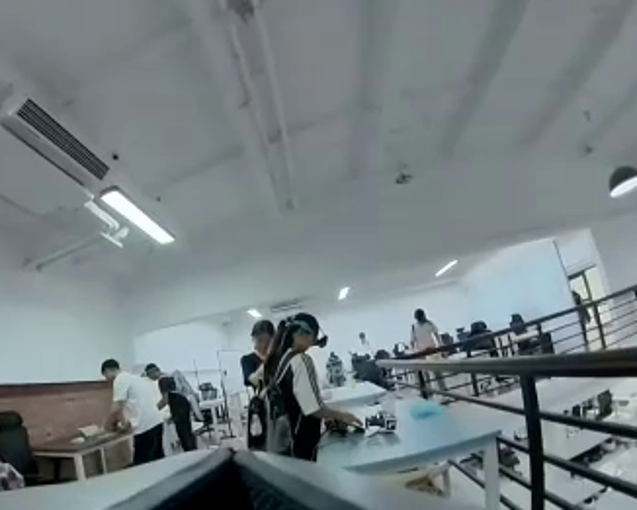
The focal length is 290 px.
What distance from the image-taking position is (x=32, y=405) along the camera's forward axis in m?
1.785

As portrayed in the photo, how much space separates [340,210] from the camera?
4352mm

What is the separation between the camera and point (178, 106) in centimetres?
227.6

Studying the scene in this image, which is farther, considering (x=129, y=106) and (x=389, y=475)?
(x=129, y=106)

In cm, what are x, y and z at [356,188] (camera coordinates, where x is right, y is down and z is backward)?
(55.8, -95.7, -441.9)

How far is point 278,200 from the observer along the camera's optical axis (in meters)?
4.052

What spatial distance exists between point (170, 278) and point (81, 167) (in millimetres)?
2674

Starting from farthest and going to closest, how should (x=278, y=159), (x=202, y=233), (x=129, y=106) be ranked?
(x=202, y=233), (x=278, y=159), (x=129, y=106)

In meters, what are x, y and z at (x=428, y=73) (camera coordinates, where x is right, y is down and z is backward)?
(1.211, -1.898, -3.022)

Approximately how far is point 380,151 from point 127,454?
5594 mm

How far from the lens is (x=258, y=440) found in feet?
4.738

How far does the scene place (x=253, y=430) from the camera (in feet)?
4.888

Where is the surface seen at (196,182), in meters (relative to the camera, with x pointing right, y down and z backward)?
(-1.349, -0.869, -3.196)

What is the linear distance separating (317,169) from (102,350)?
380.8 centimetres

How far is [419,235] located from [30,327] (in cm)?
500.0

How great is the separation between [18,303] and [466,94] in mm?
5524

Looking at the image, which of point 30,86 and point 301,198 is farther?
point 301,198

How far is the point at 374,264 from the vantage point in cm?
418.4

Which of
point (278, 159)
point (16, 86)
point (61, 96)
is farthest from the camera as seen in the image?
point (278, 159)

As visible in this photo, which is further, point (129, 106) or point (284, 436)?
point (129, 106)

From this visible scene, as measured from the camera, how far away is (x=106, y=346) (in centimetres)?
322.7

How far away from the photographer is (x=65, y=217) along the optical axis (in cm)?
254.3

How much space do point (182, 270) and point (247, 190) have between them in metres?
1.576
